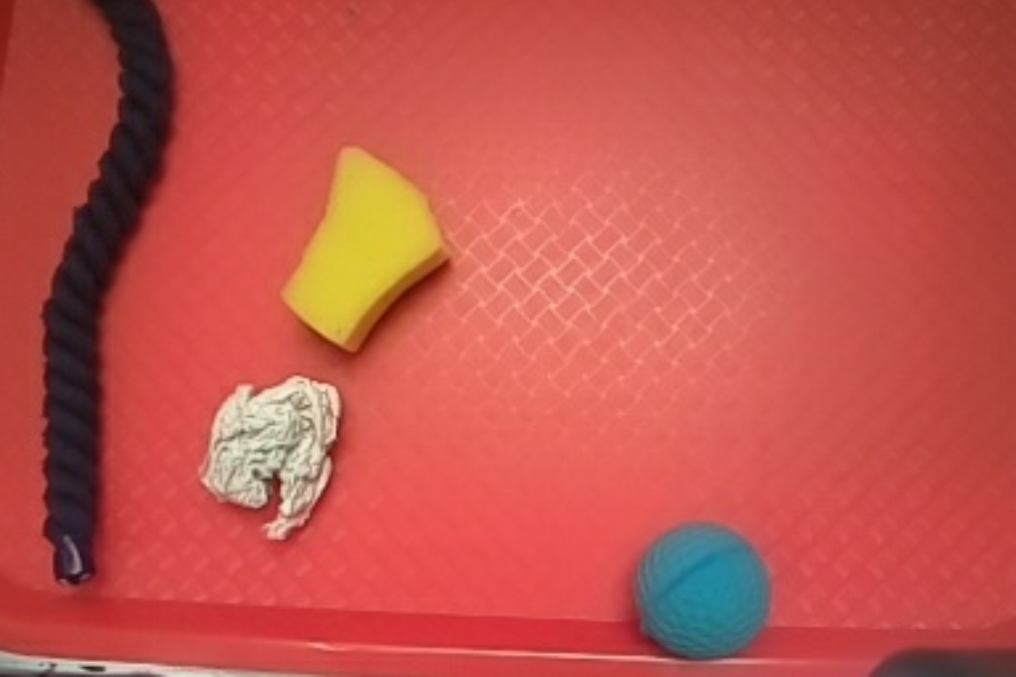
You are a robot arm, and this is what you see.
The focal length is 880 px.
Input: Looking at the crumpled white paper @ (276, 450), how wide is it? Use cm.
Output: Somewhere near 4 centimetres.
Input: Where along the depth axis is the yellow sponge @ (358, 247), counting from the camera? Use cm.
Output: I'd estimate 30 centimetres.
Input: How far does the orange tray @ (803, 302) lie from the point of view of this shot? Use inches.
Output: 13 inches or so.
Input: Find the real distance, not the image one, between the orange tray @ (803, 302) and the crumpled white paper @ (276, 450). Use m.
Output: That's roughly 0.20 metres.
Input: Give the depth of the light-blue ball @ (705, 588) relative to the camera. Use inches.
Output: Its depth is about 11 inches.
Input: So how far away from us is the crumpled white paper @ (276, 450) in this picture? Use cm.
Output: It's about 30 centimetres away.
